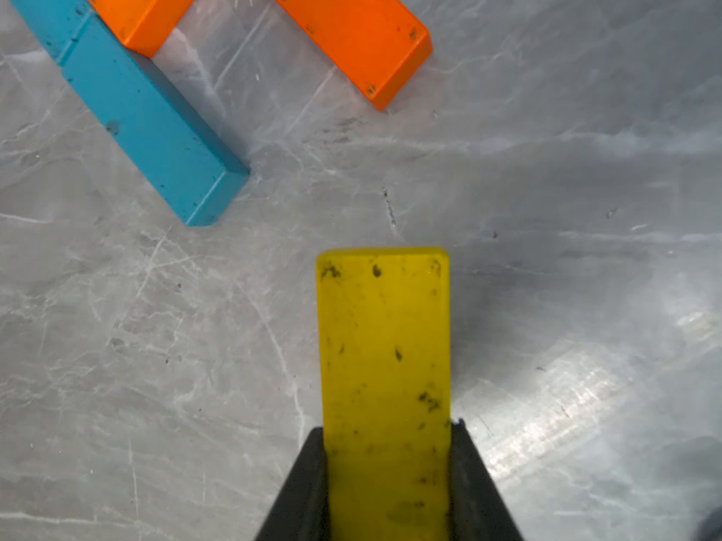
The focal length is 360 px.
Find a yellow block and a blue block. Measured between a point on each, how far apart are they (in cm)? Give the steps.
Yellow block: at (383, 290), depth ≈ 7.9 cm
Blue block: at (196, 173), depth ≈ 14.4 cm
Gap in the image plane ≈ 8.4 cm
Depth gap = 14.4 - 7.9 = 6.5 cm
Total distance = √(gap in the image plane² + depth gap²) = √(8.4² + 6.5²) = 10.6 cm
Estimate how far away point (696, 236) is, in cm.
11.9
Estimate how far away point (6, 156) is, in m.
0.188
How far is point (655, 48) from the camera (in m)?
0.119
